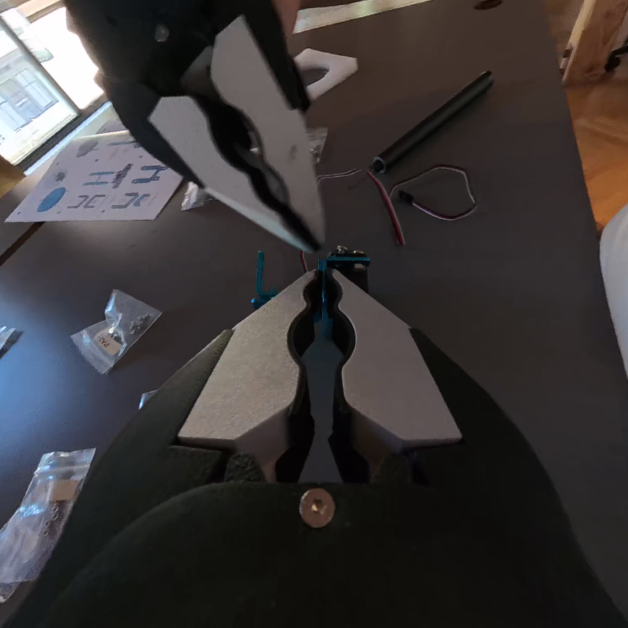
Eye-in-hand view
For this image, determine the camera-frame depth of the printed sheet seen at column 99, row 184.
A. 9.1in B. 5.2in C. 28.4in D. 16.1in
D
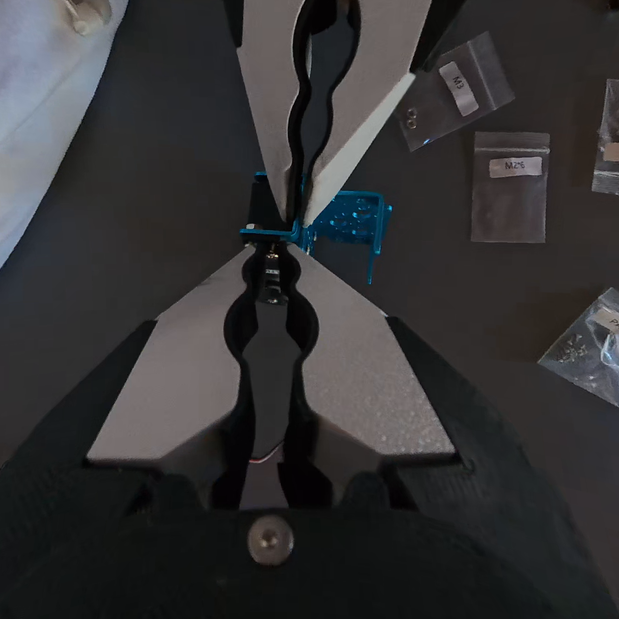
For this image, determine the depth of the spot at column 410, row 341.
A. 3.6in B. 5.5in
A
